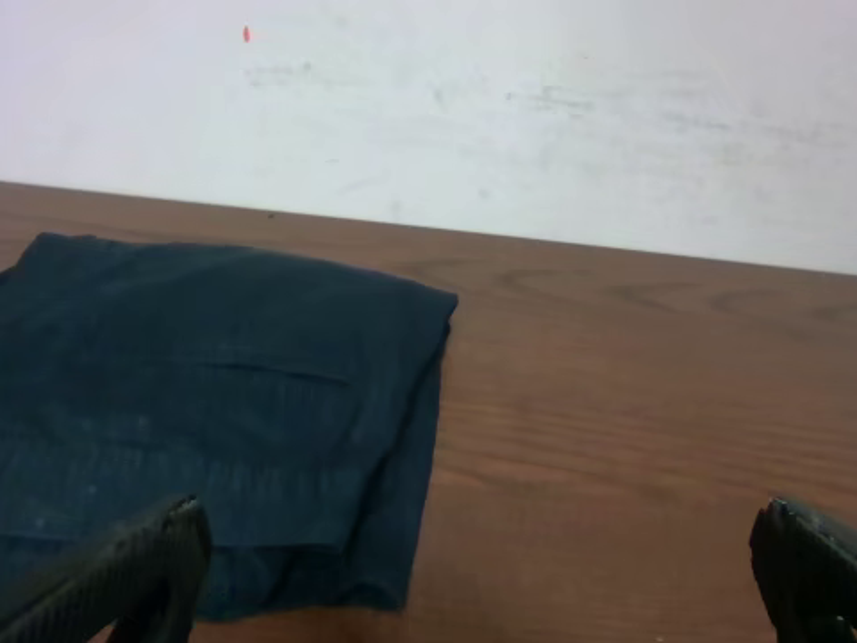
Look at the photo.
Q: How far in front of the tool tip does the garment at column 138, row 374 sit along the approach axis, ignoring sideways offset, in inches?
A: 7.1
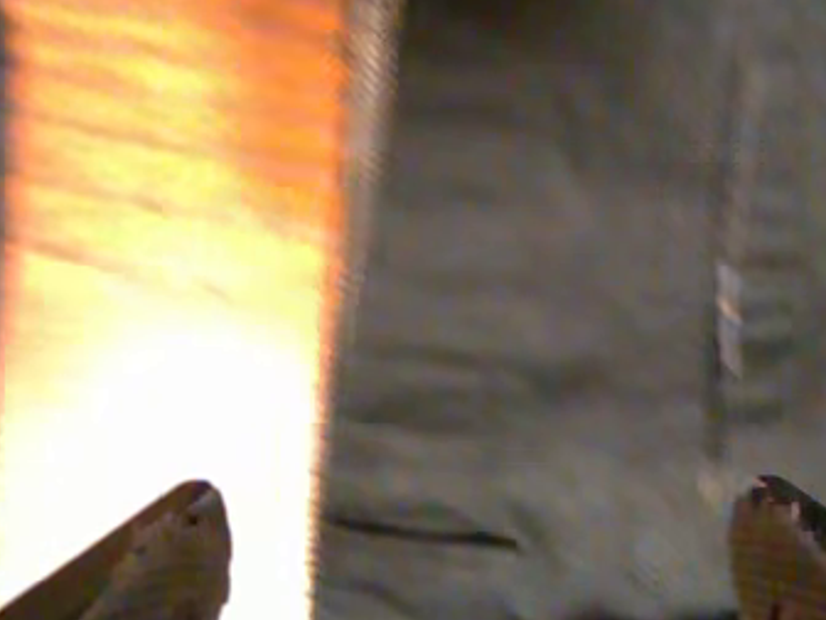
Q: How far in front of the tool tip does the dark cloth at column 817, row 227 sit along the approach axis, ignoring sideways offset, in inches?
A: 5.7
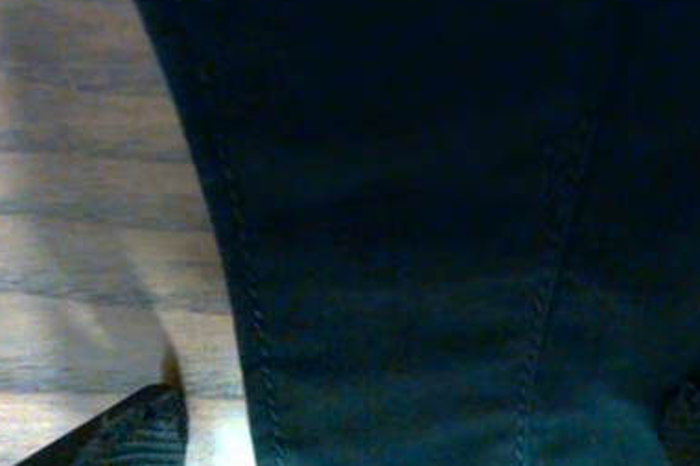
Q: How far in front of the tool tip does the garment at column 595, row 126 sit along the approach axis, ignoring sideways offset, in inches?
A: 0.5
